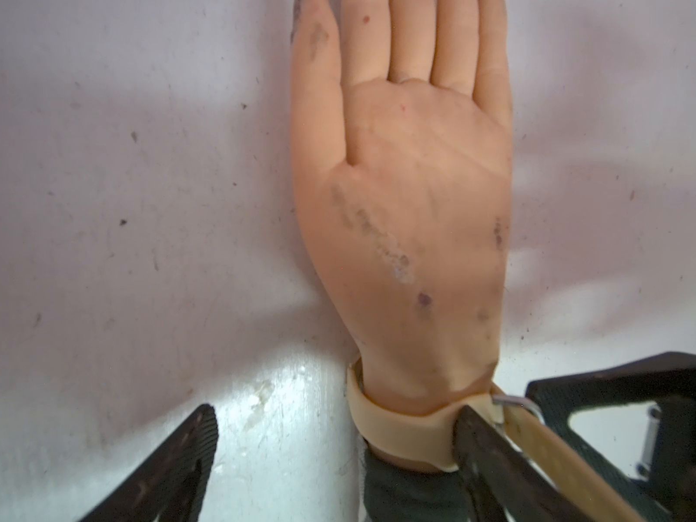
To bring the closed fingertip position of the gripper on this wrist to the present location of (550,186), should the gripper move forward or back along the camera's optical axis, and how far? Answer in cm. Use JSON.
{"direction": "forward", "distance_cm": 8.2}

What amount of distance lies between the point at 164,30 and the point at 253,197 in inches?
2.07

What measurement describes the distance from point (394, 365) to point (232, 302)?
0.061m

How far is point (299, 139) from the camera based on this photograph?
0.082 m

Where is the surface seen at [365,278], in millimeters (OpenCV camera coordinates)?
(5, 5, 91)

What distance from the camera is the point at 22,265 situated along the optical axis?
0.076 m

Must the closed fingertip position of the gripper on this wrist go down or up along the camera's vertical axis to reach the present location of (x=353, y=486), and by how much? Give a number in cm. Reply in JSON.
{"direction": "down", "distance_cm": 5.2}

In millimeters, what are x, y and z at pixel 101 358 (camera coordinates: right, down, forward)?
(-78, 29, 87)

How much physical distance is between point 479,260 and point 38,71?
13.8 centimetres

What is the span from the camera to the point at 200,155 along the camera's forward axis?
92mm

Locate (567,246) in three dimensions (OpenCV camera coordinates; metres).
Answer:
(0.137, -0.008, 0.193)

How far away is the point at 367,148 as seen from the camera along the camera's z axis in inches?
3.46

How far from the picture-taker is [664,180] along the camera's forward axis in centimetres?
24.4

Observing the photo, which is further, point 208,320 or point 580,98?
point 580,98

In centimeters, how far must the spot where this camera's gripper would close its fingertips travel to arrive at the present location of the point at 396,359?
2.9

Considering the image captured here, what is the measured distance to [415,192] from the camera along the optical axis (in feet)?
0.298

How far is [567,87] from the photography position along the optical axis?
0.574 feet

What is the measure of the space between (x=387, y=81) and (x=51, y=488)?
161 millimetres

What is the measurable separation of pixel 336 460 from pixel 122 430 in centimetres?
8.7

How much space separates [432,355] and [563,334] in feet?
0.504

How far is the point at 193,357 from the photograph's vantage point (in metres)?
0.100

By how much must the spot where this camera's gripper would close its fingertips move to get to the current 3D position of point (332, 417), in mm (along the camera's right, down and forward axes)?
(-1, 16, 35)

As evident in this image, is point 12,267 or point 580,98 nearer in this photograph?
point 12,267

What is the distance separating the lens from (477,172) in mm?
101

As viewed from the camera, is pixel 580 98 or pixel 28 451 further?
pixel 580 98
